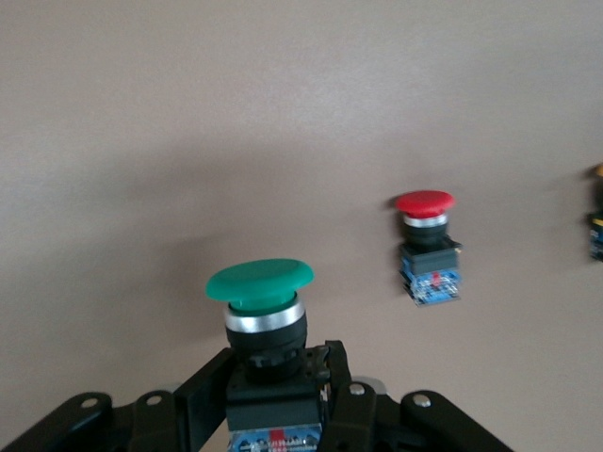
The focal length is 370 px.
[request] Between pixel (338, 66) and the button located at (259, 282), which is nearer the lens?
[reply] The button located at (259, 282).
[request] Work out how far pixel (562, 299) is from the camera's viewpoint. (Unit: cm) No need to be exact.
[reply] 30 cm.
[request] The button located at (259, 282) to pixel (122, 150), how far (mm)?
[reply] 171 mm.
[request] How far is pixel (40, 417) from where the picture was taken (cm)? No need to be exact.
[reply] 28 cm.
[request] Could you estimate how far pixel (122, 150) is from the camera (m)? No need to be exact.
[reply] 0.24 m.
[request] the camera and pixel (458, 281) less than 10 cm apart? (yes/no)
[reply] No.
